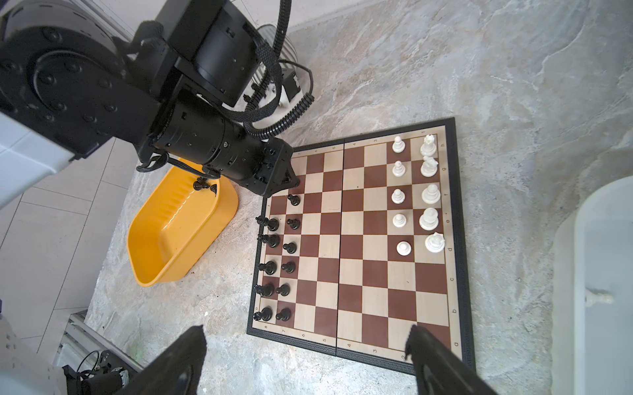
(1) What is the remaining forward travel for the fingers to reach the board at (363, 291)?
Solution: 5.9 in
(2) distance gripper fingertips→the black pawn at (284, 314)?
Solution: 9.4 in
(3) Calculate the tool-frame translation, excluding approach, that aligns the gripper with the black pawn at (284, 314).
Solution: left by 1.0 in and down by 6.9 in
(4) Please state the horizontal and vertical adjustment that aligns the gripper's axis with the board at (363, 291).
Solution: right by 3.1 in and down by 4.9 in
